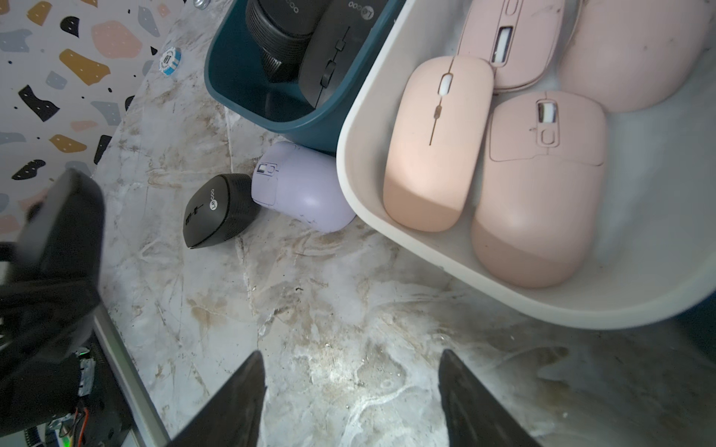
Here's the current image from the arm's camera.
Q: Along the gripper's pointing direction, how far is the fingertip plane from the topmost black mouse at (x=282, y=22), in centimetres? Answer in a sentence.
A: The remaining forward travel before the fingers are even with the topmost black mouse at (x=282, y=22) is 16.8 centimetres.
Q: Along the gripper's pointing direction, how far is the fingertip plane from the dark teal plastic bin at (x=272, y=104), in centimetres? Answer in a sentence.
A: The remaining forward travel before the fingers are even with the dark teal plastic bin at (x=272, y=104) is 22.8 centimetres.
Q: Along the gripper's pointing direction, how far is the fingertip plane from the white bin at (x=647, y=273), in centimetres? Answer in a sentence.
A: The remaining forward travel before the fingers are even with the white bin at (x=647, y=273) is 1.9 centimetres.
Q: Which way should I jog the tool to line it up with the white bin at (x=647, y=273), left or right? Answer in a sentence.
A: With respect to the fingers, the white bin at (x=647, y=273) is located on the right.
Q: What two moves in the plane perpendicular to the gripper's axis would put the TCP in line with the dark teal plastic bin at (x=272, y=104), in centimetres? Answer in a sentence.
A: The sideways and vertical offset from the gripper's axis to the dark teal plastic bin at (x=272, y=104) is 8.7 centimetres left and 7.3 centimetres up.
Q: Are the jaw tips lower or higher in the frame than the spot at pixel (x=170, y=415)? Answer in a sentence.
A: The jaw tips are higher in the frame.
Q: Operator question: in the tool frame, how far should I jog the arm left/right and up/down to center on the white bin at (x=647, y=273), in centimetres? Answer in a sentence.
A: The in-plane displacement from the gripper axis to the white bin at (x=647, y=273) amounts to 11.7 centimetres right and 2.6 centimetres up.
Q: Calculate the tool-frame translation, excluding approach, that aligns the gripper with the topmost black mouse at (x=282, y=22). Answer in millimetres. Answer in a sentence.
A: To line the gripper up with the topmost black mouse at (x=282, y=22) in its own frame, it should move 55 millimetres left and 129 millimetres up.
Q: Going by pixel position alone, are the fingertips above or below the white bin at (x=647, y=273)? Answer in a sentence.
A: The fingertips appear below the white bin at (x=647, y=273) in the picture.
